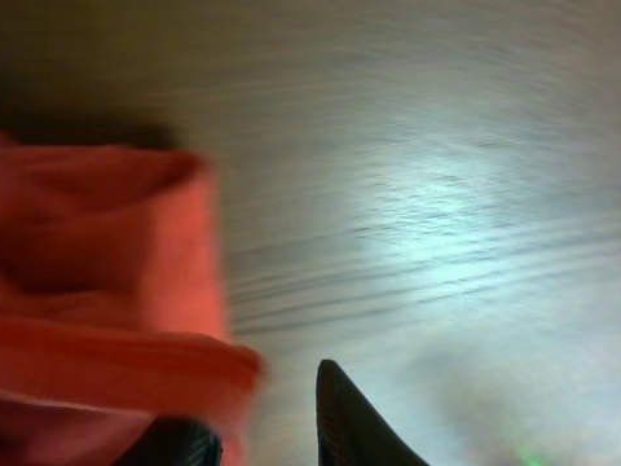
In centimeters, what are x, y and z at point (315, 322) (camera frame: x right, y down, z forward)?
(0.2, 4.1, 19.1)

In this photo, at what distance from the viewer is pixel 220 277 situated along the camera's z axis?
163 millimetres

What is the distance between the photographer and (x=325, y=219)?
0.165 m

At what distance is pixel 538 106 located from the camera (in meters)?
0.170

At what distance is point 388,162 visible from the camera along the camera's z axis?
16.1 centimetres

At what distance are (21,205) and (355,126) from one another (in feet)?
0.357

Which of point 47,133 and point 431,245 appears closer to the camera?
point 47,133

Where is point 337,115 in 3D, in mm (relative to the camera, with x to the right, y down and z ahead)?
(9, -40, 145)

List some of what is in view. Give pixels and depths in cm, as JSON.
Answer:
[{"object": "blurred red fabric", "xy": [52, 285], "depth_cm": 12.2}]

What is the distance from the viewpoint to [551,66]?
0.163 m

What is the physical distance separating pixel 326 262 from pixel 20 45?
0.414ft

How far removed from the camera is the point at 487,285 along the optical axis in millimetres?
215

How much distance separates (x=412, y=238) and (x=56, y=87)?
142 mm

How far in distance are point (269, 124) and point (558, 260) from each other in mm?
169

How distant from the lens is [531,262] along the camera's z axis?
216 millimetres

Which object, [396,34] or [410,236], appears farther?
[410,236]

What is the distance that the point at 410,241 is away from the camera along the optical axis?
18.4 centimetres

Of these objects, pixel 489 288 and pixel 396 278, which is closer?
pixel 396 278
